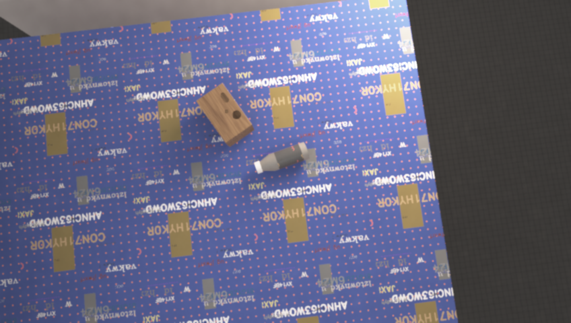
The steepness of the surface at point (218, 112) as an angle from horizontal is 0°.
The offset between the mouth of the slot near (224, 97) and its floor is 0.5 centimeters.
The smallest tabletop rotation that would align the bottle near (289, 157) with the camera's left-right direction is 20°.
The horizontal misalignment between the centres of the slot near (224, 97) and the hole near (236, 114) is 5.3 centimeters.
